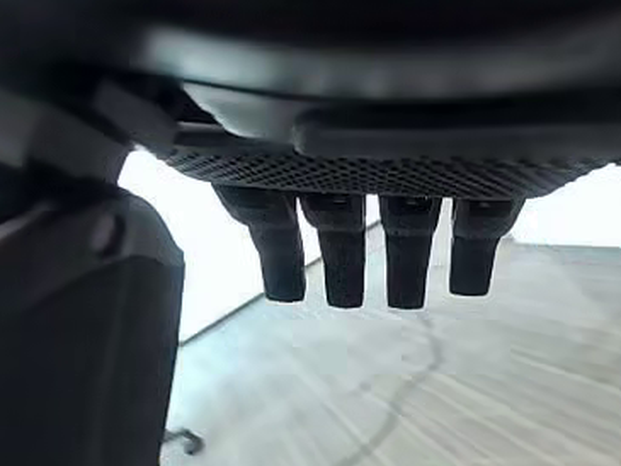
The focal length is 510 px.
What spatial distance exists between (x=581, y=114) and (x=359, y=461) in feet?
3.74

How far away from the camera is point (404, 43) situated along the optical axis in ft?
0.18

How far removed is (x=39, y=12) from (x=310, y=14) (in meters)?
0.03

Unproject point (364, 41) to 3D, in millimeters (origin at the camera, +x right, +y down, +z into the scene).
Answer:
(6, -20, 55)

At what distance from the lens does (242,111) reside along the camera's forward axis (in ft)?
0.22

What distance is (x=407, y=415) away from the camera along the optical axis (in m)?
1.11

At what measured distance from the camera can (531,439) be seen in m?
0.83

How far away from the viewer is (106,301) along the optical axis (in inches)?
2.71

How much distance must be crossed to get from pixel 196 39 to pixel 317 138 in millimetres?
19

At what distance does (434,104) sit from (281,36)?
20 millimetres

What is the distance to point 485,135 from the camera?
0.211 ft

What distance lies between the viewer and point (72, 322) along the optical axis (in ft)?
0.21

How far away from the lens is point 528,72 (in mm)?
56

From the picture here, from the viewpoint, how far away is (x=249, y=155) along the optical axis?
0.08m

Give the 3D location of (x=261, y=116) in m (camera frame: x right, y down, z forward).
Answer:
(-0.006, -0.015, 0.068)

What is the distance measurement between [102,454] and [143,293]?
2.2 cm

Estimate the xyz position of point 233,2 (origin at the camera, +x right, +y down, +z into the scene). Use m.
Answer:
(-0.007, -0.022, 0.053)

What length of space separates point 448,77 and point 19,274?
0.166 ft
